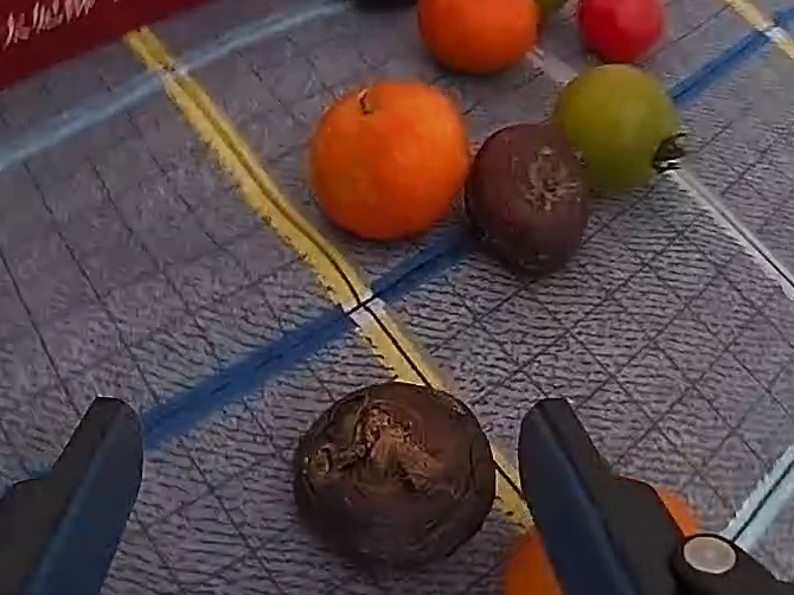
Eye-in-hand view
pick one, left or right: which side of the green fruit at pixel [615, 115] is the dark brown wrinkled fruit at pixel [397, 462] on in the picture?
[A] right [B] left
[B] left
Toward the green fruit at pixel [615, 115], does the red fruit at pixel [621, 13] need to move up or down in the image?
[A] up [B] down
[B] down
In terms of the image's left and right, which way does the red fruit at pixel [621, 13] go to reach the dark brown wrinkled fruit at pixel [397, 462]?
[A] right [B] left
[B] left
Thinking about the red fruit at pixel [621, 13], would the dark brown wrinkled fruit at pixel [397, 462] need to go farther away from the camera or closer to the camera to end up in the same spot?
[A] farther [B] closer
[A] farther
Which way in the image, up or down, should the robot move the green fruit at pixel [615, 115] to put it at the dark brown wrinkled fruit at pixel [397, 462]?
[A] down [B] up
[A] down
Is the measured width of the dark brown wrinkled fruit at pixel [397, 462] below 5.4cm?
[A] Yes [B] No
[A] Yes
